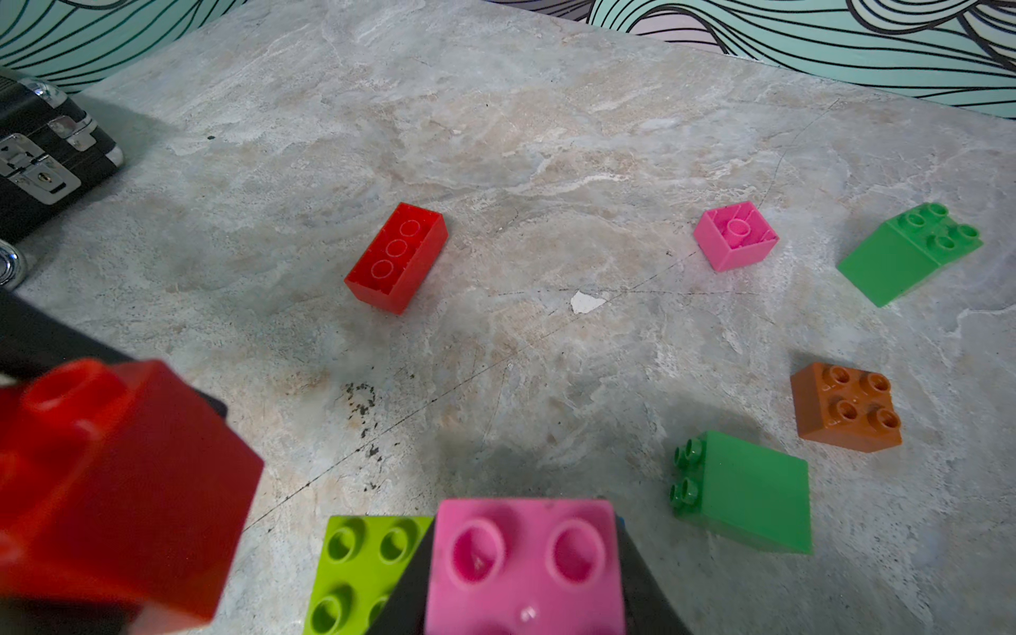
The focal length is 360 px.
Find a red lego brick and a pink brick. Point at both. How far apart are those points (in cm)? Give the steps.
Red lego brick: pixel (386, 276), depth: about 20.8 cm
Pink brick: pixel (524, 565), depth: about 5.5 cm
Offset in the image plane: about 9.6 cm
Depth offset = 20.8 - 5.5 = 15.3 cm
Total distance = sqrt(offset in the image plane^2 + depth offset^2) = sqrt(9.6^2 + 15.3^2) = 18.1 cm
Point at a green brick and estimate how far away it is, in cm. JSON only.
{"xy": [918, 241], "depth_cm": 19.1}
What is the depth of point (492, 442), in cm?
17.9
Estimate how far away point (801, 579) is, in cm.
15.2
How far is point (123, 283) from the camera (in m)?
0.237
